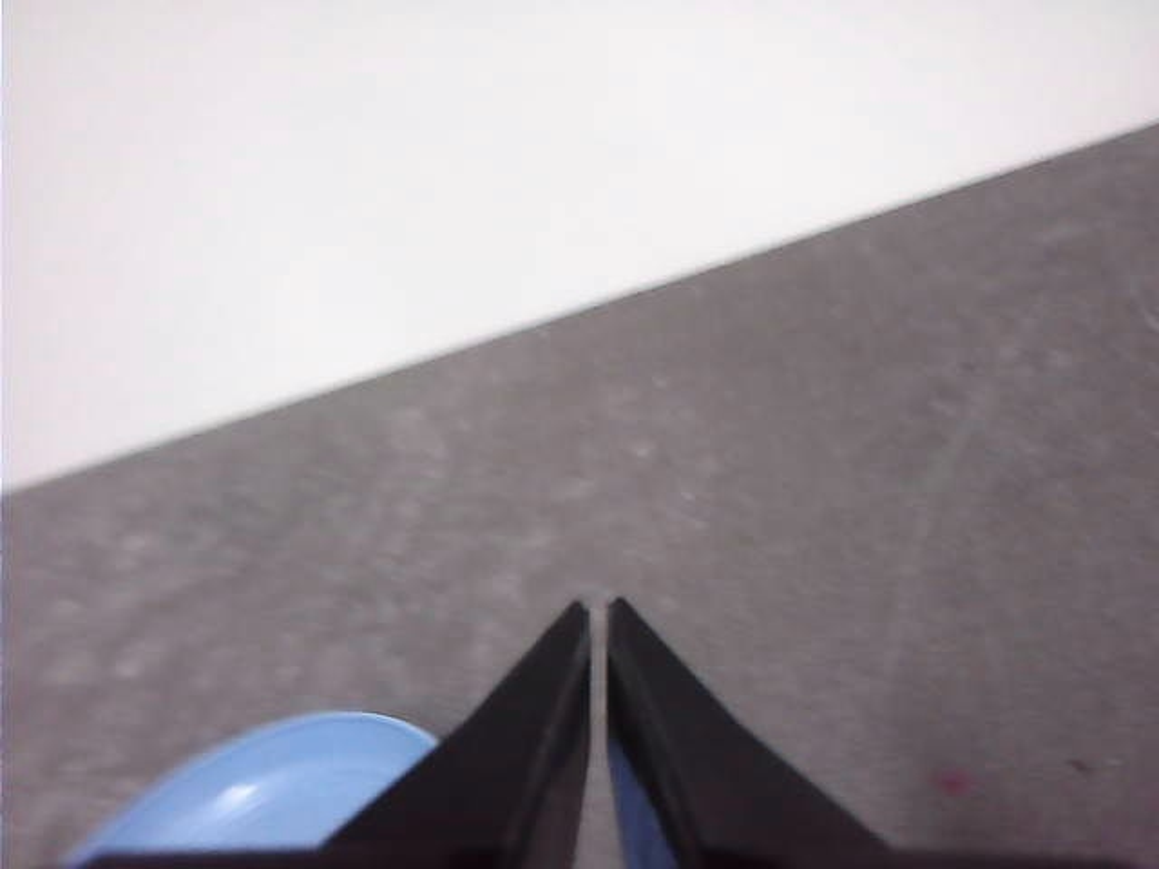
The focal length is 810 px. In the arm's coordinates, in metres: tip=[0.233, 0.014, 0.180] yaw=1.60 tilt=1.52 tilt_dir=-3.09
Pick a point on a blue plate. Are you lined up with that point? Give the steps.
Blue plate: at (292, 779)
Where the gripper would land if it went straight down: below the picture
Offset right in the picture ≈ -0.193 m
Offset up in the picture ≈ 0.154 m
Picture right, in the arm's axes = (cos(yaw), sin(yaw)) = (cos(1.60), sin(1.60)) = (-0.029, 1.000)
Picture up, in the arm's axes = (-sin(yaw), cos(yaw)) = (-1.000, -0.029)
Move = offset right × picture right + offset up × picture up = -0.193 × (-0.029, 1.000) + 0.154 × (-1.000, -0.029) = (-0.148, -0.197) m
Target = tip + move = (0.233, 0.014) + (-0.148, -0.197) = (0.085, -0.183) m
Distance to move = √((-0.148)² + (-0.197)²) = 0.246 m
Lined up (within 0.02 m)? 0.246 ≥ 0.02, so no
